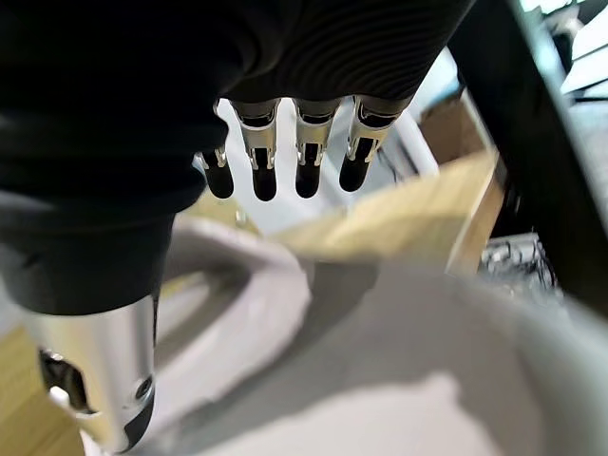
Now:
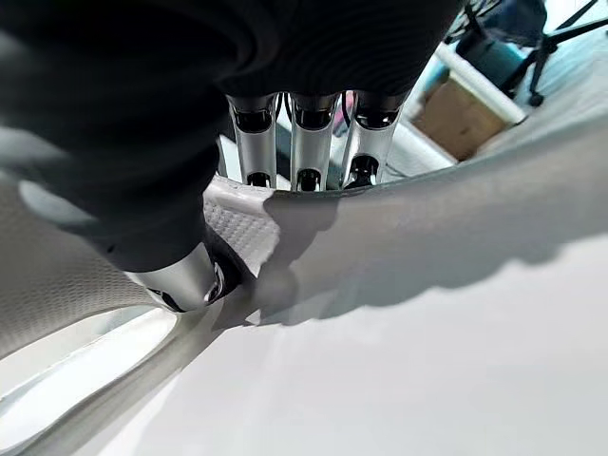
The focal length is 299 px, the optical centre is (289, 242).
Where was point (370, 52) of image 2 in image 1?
on the gripper
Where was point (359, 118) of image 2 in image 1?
on the gripper
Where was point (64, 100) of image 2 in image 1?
on the gripper
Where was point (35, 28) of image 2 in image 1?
on the gripper
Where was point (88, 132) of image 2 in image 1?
on the gripper
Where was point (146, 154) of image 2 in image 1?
on the gripper
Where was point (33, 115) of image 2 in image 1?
on the gripper
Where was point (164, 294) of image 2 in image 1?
on the gripper
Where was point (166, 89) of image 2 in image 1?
on the gripper
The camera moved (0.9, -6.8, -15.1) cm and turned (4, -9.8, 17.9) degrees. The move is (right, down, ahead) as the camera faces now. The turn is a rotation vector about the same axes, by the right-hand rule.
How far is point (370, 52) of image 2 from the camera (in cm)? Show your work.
Match in image 1: it moves with the camera, so can't triangulate
Depth by eye: about 6.0 cm
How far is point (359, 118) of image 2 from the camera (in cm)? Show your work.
Match in image 1: it moves with the camera, so can't triangulate
Depth by eye: about 11.8 cm
